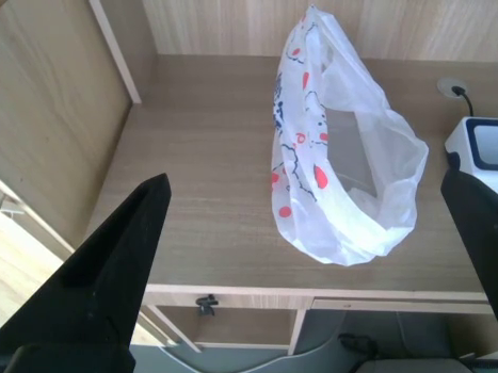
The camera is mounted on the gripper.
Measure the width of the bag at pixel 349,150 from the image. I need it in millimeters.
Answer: 196 millimeters
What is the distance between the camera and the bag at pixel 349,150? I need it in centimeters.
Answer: 56.6 centimeters
